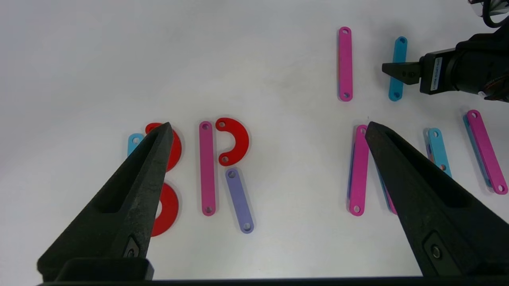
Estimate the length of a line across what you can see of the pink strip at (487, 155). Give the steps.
Actual size ≈ 13.0 cm
Endpoints: (470, 110), (502, 194)
Size in pixels = √((502 - 470)² + (194 - 110)²) = 90 px
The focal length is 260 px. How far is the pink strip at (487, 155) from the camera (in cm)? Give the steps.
Depth = focal length × actual size / size in pixels = 260 × 13.0 / 90 = 37.6 cm
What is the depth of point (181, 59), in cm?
39.5
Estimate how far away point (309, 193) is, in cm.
35.4
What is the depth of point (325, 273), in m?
0.33
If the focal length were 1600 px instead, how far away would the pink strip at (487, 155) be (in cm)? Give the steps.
Depth = focal length × actual size / size in pixels = 1600 × 13.0 / 90 = 231.1 cm
